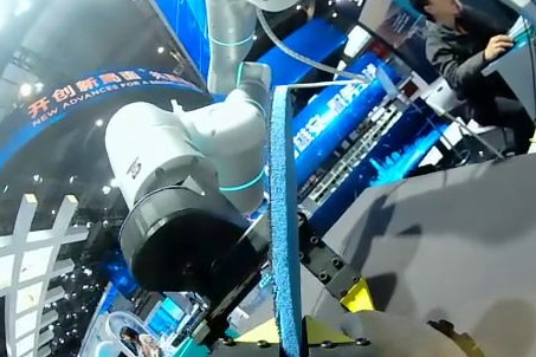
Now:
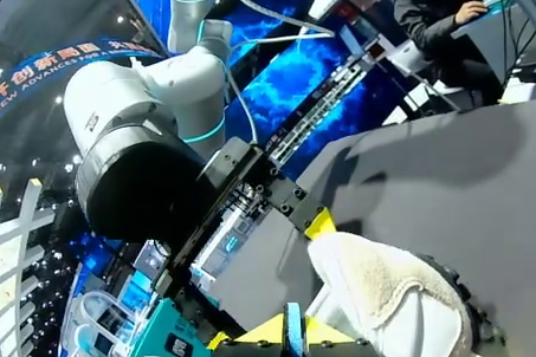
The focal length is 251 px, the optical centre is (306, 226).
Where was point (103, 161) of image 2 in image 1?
[148, 224]
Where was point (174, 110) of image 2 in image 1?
[215, 162]
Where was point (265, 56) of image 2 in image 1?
[303, 96]
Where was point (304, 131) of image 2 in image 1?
[342, 173]
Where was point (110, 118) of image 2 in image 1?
[153, 169]
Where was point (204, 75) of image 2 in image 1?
[244, 127]
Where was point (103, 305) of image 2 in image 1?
[129, 325]
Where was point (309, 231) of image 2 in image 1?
[345, 299]
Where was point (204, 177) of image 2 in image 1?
[245, 240]
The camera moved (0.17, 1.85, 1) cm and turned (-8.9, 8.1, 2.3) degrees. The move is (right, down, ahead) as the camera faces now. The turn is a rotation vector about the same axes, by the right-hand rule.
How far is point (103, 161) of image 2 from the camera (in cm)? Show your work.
Same point in image 1: (148, 224)
Lens distortion: too large to triangulate
Estimated depth ~ 9.2 cm
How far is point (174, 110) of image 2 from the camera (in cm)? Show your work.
Same point in image 1: (215, 162)
Lens distortion: too large to triangulate
Estimated depth ~ 24.2 cm
